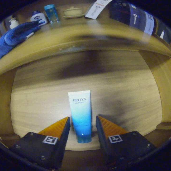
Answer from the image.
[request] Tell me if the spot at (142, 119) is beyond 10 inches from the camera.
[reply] No
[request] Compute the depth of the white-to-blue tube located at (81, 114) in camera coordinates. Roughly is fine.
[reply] About 6 inches
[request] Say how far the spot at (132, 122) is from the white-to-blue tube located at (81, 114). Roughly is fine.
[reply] About 5 inches
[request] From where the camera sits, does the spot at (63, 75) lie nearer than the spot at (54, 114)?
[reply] No
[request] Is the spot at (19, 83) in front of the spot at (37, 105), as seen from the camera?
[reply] No
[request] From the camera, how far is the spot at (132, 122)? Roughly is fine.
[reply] About 6 inches
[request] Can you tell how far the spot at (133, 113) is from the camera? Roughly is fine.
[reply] About 6 inches
